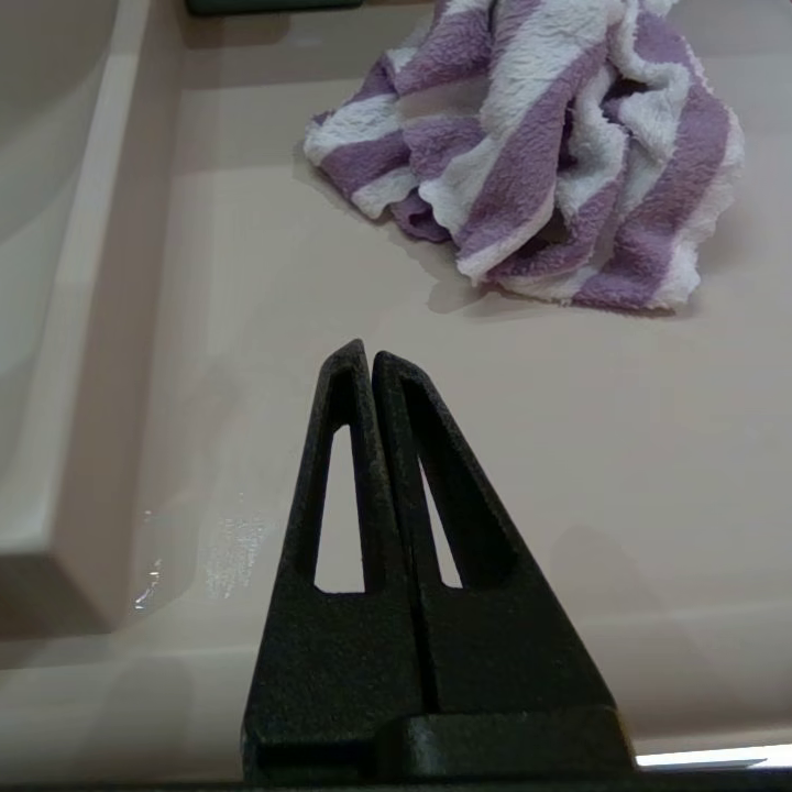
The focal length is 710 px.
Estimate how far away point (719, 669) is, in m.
0.195
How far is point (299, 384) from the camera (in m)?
0.264
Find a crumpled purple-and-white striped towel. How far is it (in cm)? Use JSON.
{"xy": [542, 165], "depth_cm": 24.1}
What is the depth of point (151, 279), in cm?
29.1
